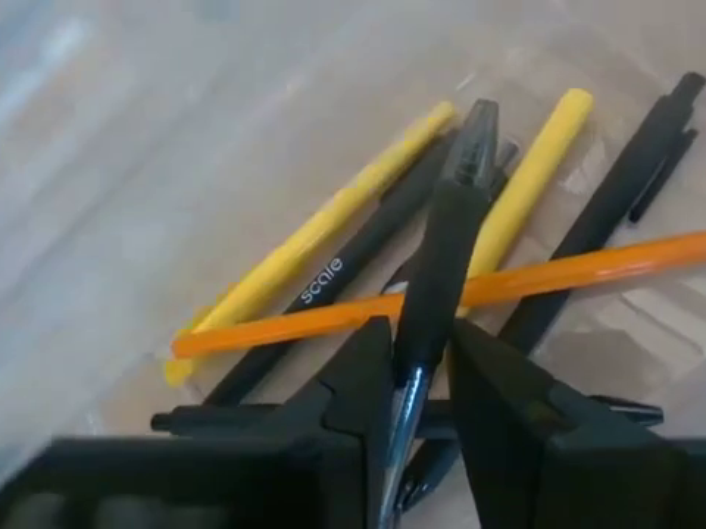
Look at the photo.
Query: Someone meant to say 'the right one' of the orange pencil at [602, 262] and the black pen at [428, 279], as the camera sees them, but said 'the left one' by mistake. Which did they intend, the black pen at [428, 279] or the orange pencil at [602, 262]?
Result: the orange pencil
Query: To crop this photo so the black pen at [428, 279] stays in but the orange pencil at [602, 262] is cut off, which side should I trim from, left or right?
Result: right
